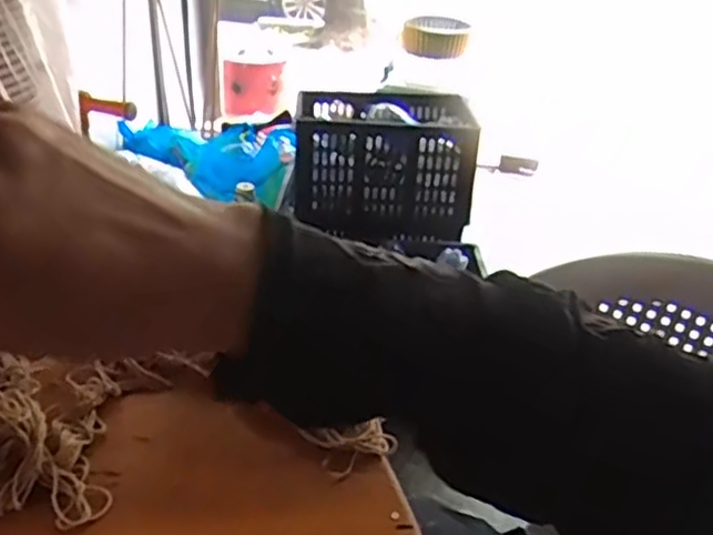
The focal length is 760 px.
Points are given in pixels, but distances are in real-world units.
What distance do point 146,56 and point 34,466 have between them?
2318 mm

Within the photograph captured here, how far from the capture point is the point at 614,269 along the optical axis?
862mm

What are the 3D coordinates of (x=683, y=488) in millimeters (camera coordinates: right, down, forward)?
(118, 80, 275)

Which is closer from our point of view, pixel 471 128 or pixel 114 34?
pixel 471 128

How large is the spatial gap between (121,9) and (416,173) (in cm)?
121.6

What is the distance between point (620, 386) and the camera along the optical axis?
27.7 centimetres

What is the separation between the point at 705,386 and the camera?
0.954 ft

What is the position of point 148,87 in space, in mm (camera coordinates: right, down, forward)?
(-726, -627, 2640)

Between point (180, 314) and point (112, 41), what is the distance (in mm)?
2440

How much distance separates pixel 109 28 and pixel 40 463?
7.199 feet

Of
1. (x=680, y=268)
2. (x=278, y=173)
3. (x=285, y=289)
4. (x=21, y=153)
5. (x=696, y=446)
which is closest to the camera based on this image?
(x=21, y=153)

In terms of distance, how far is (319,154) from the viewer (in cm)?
177.2

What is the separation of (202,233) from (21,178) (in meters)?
0.054

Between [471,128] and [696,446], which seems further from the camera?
[471,128]

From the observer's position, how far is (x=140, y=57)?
2562 mm

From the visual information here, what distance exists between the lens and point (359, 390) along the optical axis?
0.272m

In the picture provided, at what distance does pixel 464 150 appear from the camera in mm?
1750

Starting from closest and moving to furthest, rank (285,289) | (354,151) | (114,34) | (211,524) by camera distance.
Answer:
(285,289) → (211,524) → (354,151) → (114,34)

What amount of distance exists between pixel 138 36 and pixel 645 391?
2.538 m

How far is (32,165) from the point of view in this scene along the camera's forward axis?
0.190m

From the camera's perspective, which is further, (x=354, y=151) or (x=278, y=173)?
(x=278, y=173)

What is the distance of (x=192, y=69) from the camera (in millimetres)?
2829

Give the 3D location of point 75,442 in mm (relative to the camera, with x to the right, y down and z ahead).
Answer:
(-192, 119, 519)
